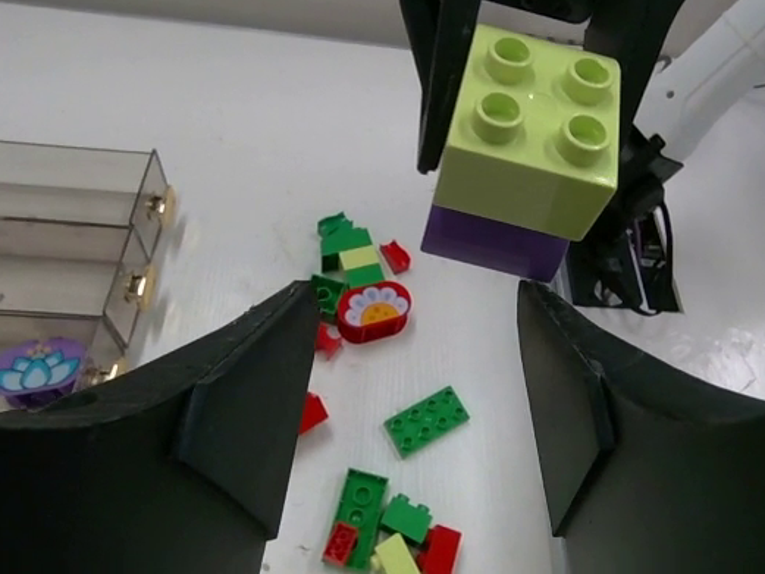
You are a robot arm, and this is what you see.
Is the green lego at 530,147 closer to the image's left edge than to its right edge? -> No.
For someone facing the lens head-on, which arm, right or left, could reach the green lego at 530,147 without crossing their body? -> Left.
